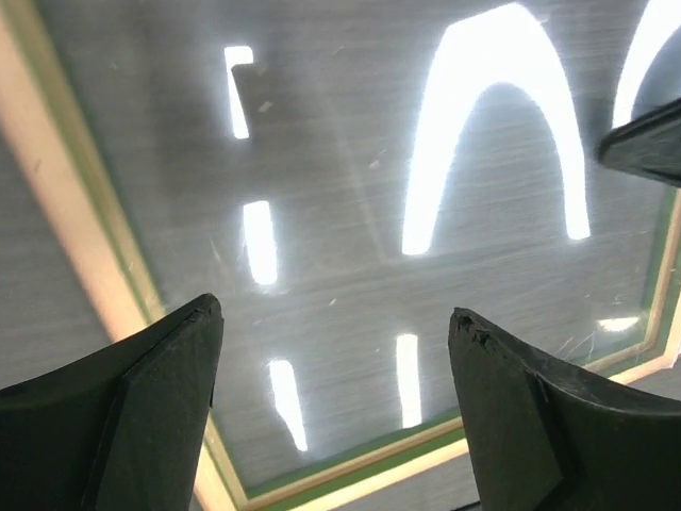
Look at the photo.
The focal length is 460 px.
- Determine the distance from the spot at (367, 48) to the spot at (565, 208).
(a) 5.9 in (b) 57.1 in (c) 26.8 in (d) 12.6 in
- (a) 5.9 in
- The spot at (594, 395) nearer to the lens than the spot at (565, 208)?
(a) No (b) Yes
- (b) Yes
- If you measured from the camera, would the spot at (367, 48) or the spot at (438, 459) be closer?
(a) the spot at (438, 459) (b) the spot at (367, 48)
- (b) the spot at (367, 48)
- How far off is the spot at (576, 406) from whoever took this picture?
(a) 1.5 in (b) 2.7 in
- (b) 2.7 in
